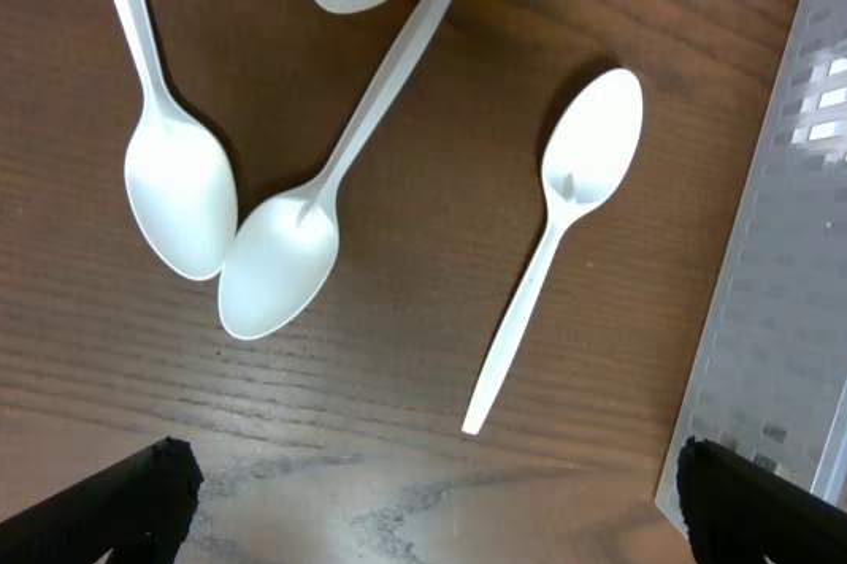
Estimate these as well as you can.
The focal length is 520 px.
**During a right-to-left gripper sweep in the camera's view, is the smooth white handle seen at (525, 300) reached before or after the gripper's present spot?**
Before

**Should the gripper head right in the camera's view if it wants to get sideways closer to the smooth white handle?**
Yes

